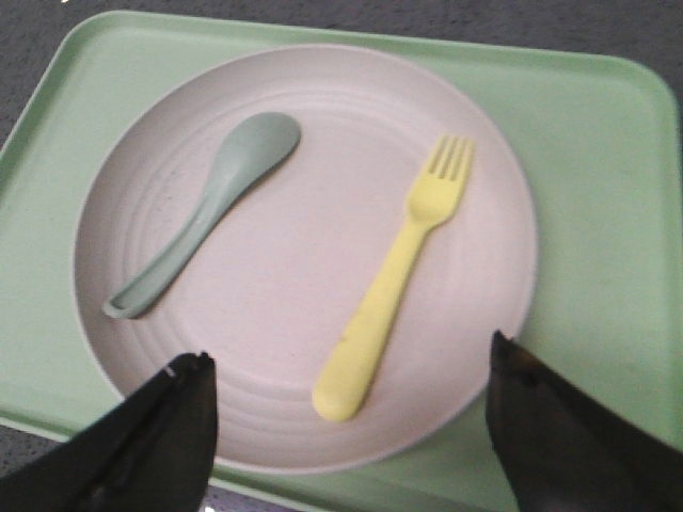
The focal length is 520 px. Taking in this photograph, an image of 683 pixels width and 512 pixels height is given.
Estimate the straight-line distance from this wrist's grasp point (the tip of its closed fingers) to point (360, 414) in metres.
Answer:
0.127

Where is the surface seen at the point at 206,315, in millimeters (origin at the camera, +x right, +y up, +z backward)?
(-67, -36, -268)

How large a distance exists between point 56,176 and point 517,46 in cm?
29.4

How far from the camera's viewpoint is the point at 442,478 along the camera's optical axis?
0.228 meters

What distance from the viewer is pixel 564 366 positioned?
0.242 metres

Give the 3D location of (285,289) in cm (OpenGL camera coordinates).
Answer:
(-2.7, -2.4, -27.0)

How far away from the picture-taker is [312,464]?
21.0 cm

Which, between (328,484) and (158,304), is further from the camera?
(158,304)

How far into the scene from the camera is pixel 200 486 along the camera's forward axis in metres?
0.113

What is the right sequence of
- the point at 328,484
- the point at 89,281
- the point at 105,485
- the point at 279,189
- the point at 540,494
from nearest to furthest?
1. the point at 105,485
2. the point at 540,494
3. the point at 328,484
4. the point at 89,281
5. the point at 279,189

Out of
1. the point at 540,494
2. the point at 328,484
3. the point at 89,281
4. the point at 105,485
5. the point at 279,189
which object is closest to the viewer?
the point at 105,485

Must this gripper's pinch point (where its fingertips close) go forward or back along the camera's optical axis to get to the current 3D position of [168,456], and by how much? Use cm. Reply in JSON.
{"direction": "back", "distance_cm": 2.2}

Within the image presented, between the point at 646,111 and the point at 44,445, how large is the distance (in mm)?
358

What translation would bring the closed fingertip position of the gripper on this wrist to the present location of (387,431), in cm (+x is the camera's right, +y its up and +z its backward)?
(1.8, -4.6, -10.4)

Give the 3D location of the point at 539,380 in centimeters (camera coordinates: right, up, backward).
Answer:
(3.6, -2.4, -9.4)

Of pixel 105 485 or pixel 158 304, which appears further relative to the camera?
pixel 158 304

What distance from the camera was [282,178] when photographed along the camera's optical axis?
297 mm

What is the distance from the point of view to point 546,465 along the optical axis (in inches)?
3.62

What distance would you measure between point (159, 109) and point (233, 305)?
12.0 centimetres

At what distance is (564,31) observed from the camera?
329 millimetres

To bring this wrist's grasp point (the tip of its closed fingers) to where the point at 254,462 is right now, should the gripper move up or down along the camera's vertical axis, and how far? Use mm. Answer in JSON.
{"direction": "down", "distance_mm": 56}

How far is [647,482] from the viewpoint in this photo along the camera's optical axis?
6.5cm

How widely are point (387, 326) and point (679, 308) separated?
134 millimetres

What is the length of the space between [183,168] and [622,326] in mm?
243

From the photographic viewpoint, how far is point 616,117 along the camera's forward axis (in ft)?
0.964

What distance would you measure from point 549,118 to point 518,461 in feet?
0.786

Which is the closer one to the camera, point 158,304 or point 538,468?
point 538,468
